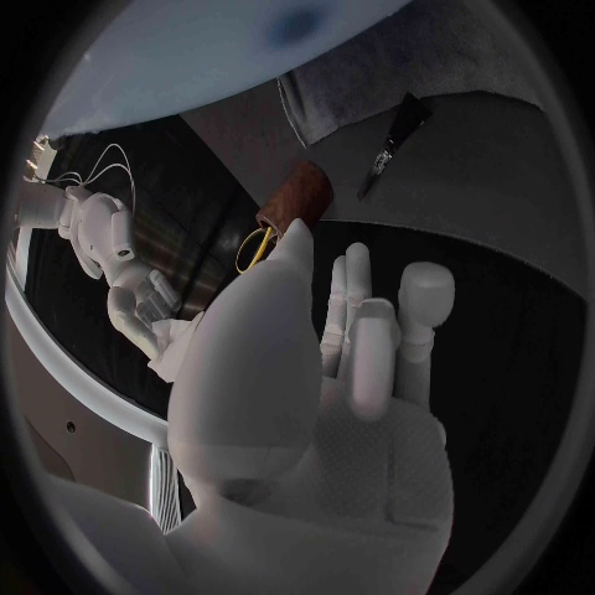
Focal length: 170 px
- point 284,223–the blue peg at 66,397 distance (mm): not in frame
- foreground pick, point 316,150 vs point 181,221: point 316,150
